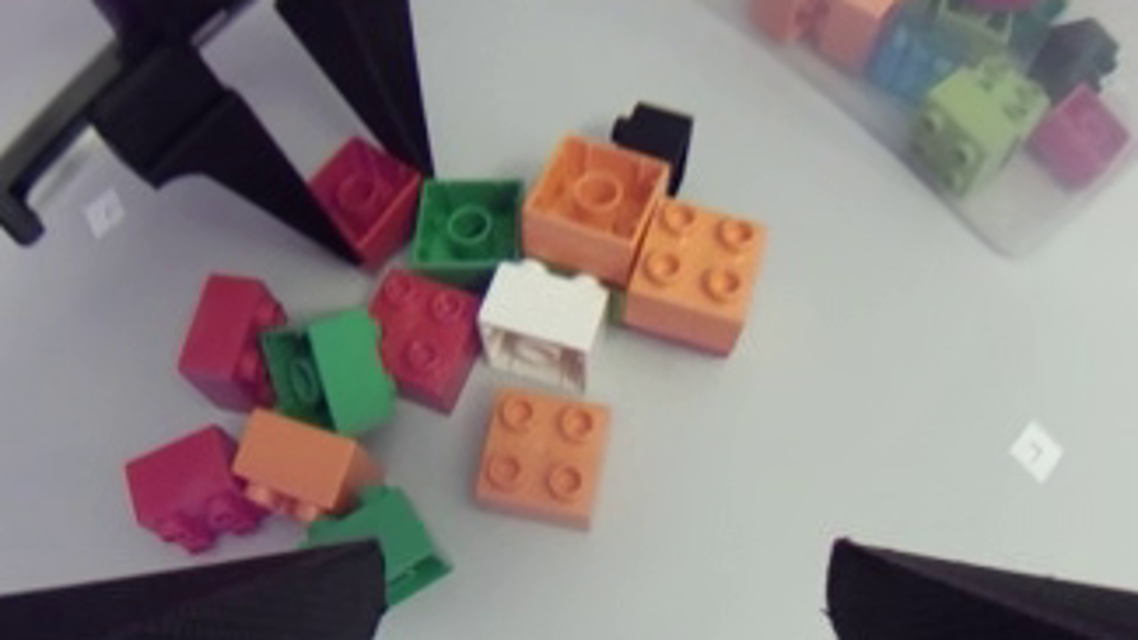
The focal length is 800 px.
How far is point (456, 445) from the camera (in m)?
0.23
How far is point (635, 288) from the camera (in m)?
0.20
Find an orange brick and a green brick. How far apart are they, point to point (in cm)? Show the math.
Orange brick: at (533, 470), depth ~ 20.8 cm
Green brick: at (474, 208), depth ~ 23.8 cm
Difference across the image ~ 7.8 cm
Depth difference = 23.8 - 20.8 = 3.0 cm
Straight-line distance = sqrt(difference across the image**2 + depth difference**2) = sqrt(7.8**2 + 3.0**2) = 8.4 cm
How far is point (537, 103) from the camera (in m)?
0.28
